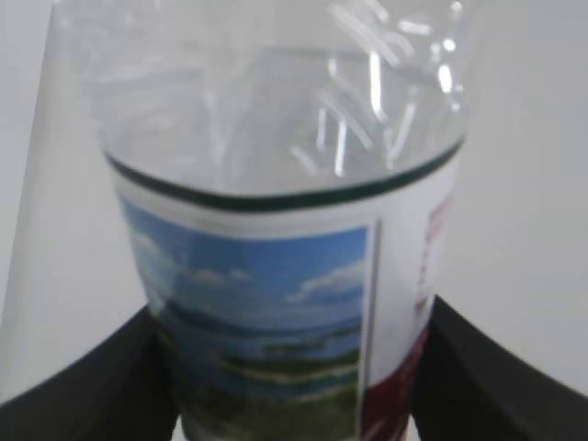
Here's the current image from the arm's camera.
Estimate the camera's range to the point at (1, 285). In cm, please. Answer: About 41.2 centimetres from the camera.
Give me the depth of the point at (83, 336). In cm, please. Answer: Approximately 40.1 centimetres.
What's the length of the vector from the point at (83, 336) to the point at (15, 340)? In cm, please. Answer: The distance is about 6.1 centimetres.
Depth reading at the point at (16, 196)? In cm, please. Answer: Roughly 41.8 centimetres.
For my depth test, please say which of the point at (12, 314) and the point at (573, 162) is the farther object. Answer: It would be the point at (12, 314).
